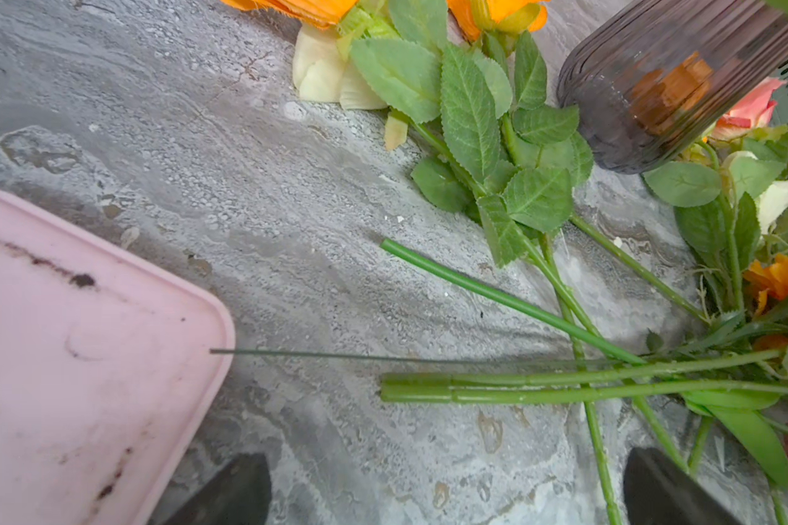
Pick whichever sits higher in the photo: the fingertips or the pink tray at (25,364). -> The pink tray at (25,364).
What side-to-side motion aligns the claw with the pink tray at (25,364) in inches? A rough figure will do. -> Left: 4 inches.
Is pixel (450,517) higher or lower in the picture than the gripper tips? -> Lower.
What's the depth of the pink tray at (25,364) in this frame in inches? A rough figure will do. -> 4 inches.
